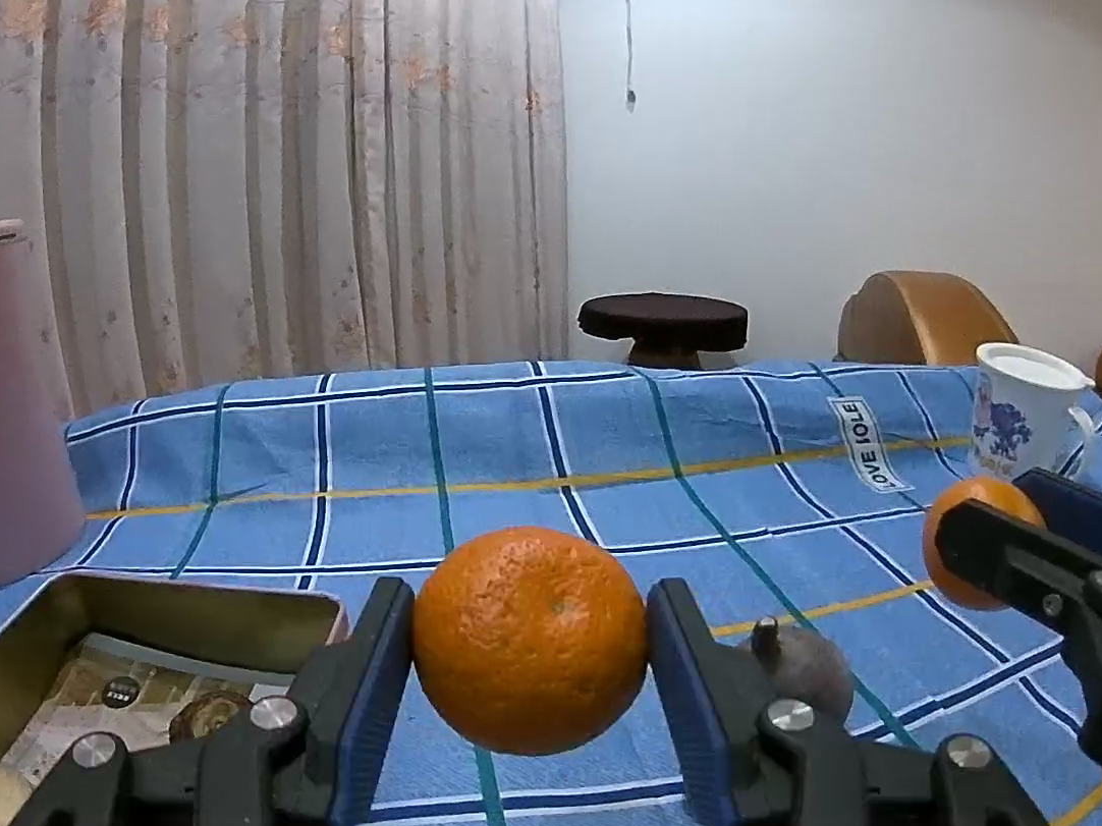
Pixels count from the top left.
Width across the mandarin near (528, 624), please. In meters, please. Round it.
approximately 0.04 m

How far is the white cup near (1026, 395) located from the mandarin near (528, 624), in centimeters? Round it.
approximately 43 cm

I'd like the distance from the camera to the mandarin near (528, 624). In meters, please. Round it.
approximately 0.10 m

